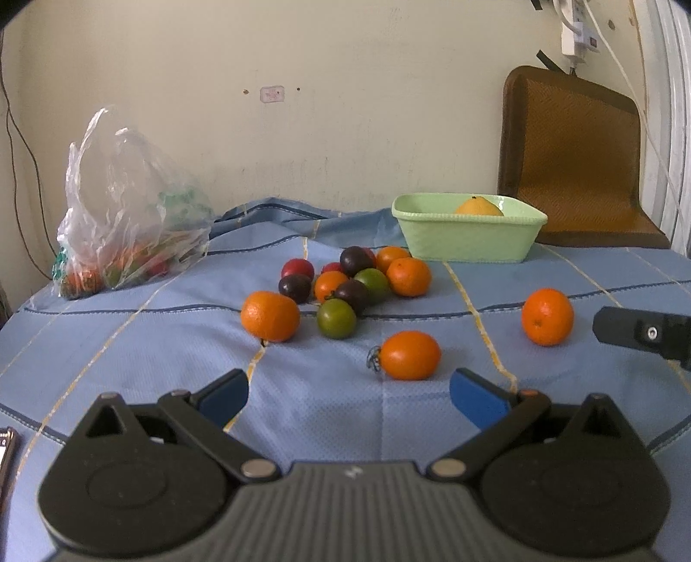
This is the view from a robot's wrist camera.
Operator: how about the spot at pixel x=452, y=132, is it farther than 8.4 inches from the camera
(yes/no)
Robot: yes
Operator: Checking: how far is the spot at pixel x=475, y=258 from the spot at pixel x=439, y=234?
Robot: around 1.9 inches
Operator: Where along the depth axis is the spot at pixel x=350, y=273, counting from the camera?
Robot: around 10.5 inches
Operator: For this photo, is the spot at pixel x=353, y=347 or the spot at pixel x=351, y=81 closer to the camera?
Robot: the spot at pixel x=353, y=347
Operator: Taking 6.1 inches as the threshold, is the spot at pixel x=439, y=234 beyond it from the camera? (yes/no)
Robot: yes
